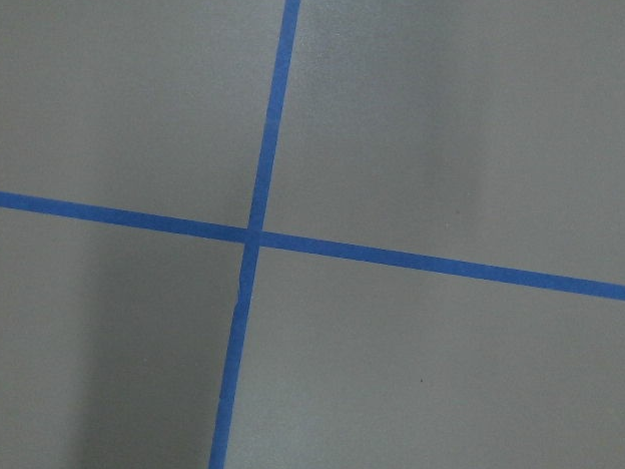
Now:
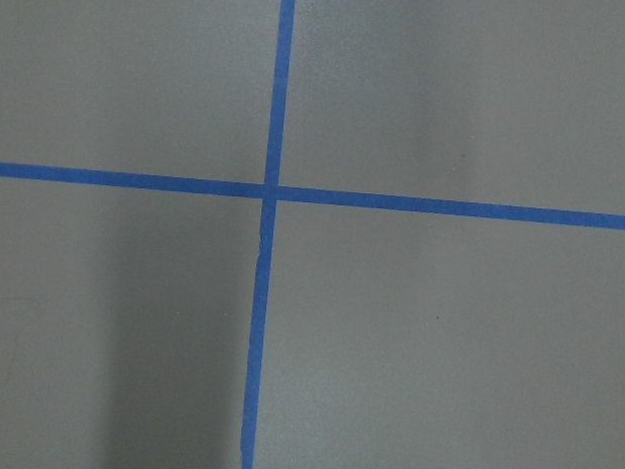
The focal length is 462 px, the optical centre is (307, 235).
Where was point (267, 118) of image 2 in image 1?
[256, 160]
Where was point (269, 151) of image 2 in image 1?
[256, 194]
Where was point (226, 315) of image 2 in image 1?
[198, 364]
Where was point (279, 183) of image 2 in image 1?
[264, 229]
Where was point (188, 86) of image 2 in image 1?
[176, 121]
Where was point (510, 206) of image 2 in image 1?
[503, 268]
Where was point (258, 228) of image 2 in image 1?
[238, 274]
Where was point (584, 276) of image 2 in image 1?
[577, 346]
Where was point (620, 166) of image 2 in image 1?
[620, 234]
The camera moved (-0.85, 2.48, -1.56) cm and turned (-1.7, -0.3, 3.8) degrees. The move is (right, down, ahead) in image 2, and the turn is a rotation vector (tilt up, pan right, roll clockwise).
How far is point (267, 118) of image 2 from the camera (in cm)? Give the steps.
In image 1: (256, 160)
Lens distortion: small
Corrected for the turn = (256, 160) rotated by (1.7, 0.3, -3.8) degrees = (253, 149)
Disparity in y = 149 − 118 = 31 px
Pixels from centre = 149 − 235 = -86 px
Depth = (focal length × move down − pixels from centre × move ahead) / disparity = (462 × 2.48 − (-86) × (-1.56)) / 31 = (1145.76 − 134.16) / 31 = 1011.6 / 31 = 32.6 cm
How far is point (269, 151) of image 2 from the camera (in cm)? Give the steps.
In image 1: (256, 194)
Lens distortion: small
Corrected for the turn = (256, 194) rotated by (1.7, 0.3, -3.8) degrees = (255, 184)
Disparity in y = 184 − 151 = 33 px
Pixels from centre = 184 − 235 = -51 px
Depth = (focal length × move down − pixels from centre × move ahead) / disparity = (462 × 2.48 − (-51) × (-1.56)) / 33 = (1145.76 − 79.56) / 33 = 1066.2 / 33 = 32.3 cm
